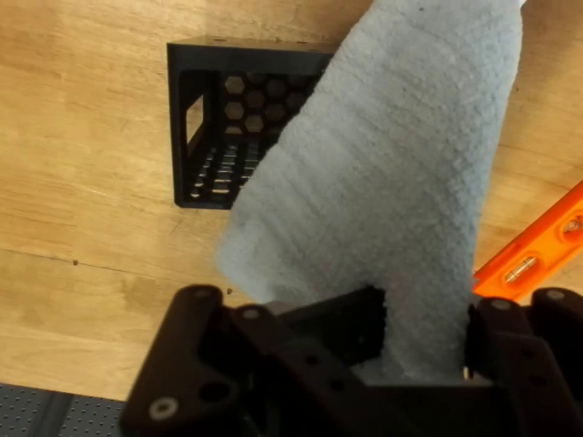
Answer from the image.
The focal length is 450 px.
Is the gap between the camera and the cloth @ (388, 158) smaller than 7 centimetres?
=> No.
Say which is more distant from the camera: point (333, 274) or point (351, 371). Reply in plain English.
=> The more distant is point (333, 274).
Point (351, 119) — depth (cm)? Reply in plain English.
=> The depth is 15.0 centimetres.
